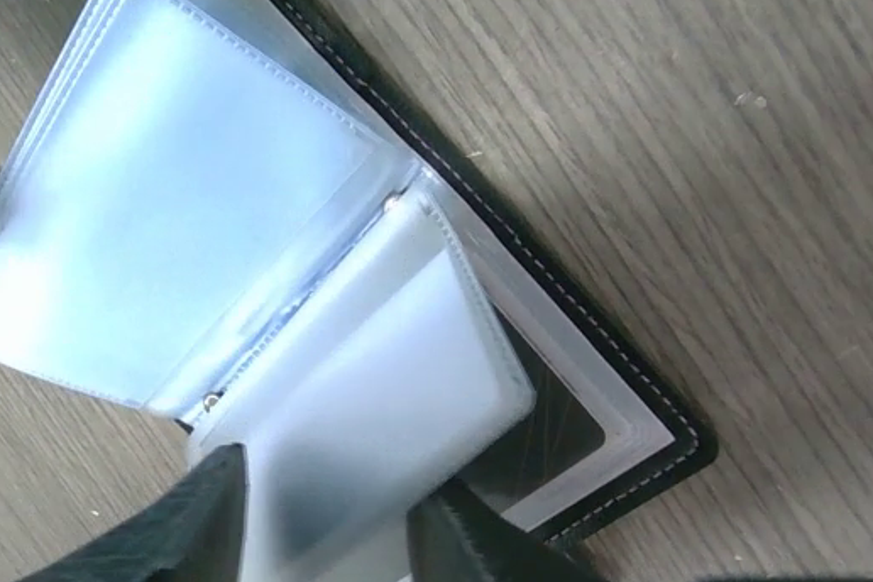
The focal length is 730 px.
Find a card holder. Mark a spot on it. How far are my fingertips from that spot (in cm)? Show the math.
Where the fingertips would meet: pixel (323, 468), depth ≈ 14.9 cm
Card holder: pixel (214, 273), depth ≈ 15.4 cm
Ahead = object depth - fingertip depth = 15.4 - 14.9 = 0.5 cm
Right of the fingertips ≈ -2.3 cm
Down from the fingertips ≈ -4.0 cm
Distance = sqrt(ahead^2 + right^2 + down^2) = sqrt(0.5^2 + (-2.3)^2 + (-4.0)^2) = 4.6 cm
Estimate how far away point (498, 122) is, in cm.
14.0
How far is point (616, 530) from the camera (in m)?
0.159
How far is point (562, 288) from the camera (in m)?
0.145
